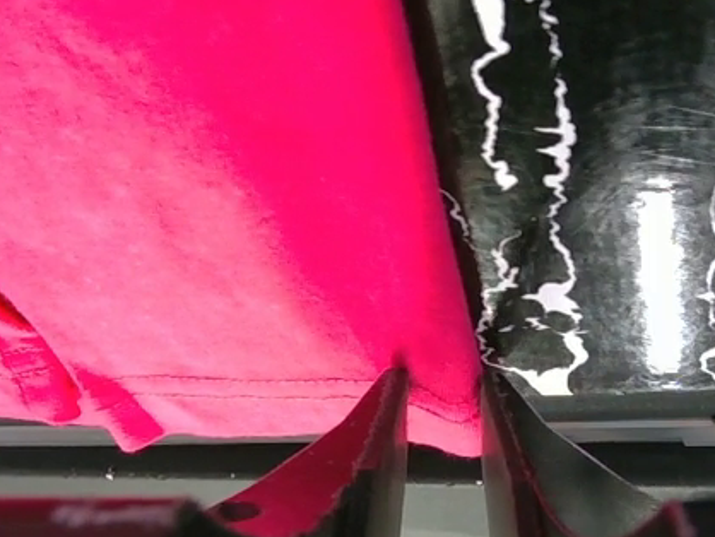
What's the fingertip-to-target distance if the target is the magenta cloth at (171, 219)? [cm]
6.6 centimetres
